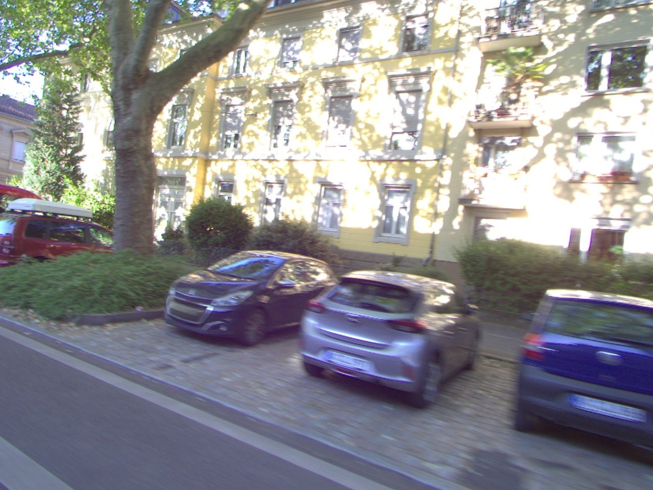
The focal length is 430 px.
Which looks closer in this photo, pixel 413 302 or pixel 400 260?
pixel 413 302

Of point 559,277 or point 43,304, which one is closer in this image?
point 43,304

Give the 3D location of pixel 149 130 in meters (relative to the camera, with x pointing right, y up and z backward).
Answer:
(-3.77, 2.36, -9.07)

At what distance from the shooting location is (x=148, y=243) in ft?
30.6

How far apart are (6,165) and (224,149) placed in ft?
102

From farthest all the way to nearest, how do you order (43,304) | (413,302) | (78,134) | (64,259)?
(78,134) > (64,259) > (43,304) > (413,302)

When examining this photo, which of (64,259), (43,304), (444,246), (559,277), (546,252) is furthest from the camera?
(444,246)

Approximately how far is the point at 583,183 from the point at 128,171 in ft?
45.4

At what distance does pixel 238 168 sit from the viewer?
21.7 metres

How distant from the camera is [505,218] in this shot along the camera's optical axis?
51.3ft

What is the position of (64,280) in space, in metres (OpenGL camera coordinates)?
(-4.73, -0.62, -7.58)

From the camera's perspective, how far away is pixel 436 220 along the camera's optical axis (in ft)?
54.6

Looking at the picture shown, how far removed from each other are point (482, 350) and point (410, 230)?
909 centimetres

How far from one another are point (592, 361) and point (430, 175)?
1340 centimetres

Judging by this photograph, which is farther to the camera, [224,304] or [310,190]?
[310,190]

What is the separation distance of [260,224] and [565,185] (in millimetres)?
10961

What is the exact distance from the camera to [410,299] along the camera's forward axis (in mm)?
5022

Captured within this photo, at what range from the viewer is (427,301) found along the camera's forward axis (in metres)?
5.15

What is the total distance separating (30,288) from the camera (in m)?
7.54

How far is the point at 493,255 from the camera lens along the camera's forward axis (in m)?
12.2

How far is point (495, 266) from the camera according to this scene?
485 inches

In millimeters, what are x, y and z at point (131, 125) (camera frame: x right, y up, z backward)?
(-4006, 2357, -8706)

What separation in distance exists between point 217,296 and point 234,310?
0.35 metres
